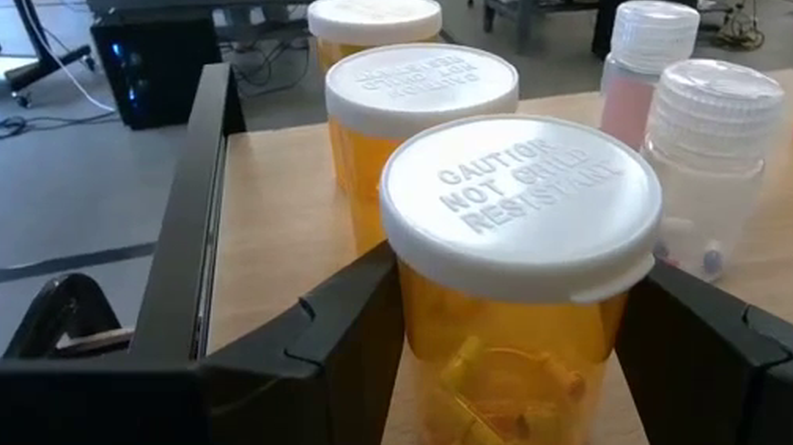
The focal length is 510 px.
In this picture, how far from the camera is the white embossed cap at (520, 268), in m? 0.070 metres
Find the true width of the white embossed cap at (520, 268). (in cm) 4.3 centimetres
